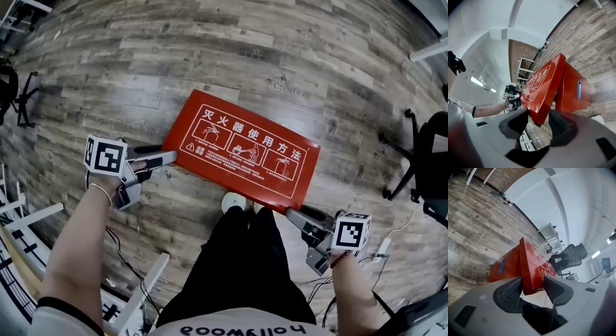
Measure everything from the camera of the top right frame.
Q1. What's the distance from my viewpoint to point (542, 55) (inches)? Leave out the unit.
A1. 68.9

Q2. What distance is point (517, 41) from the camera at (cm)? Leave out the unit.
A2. 166.9

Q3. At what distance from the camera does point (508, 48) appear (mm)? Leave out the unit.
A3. 1933

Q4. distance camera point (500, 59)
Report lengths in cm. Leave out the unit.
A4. 257.4

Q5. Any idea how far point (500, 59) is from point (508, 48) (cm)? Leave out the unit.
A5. 102.9

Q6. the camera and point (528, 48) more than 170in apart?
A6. no

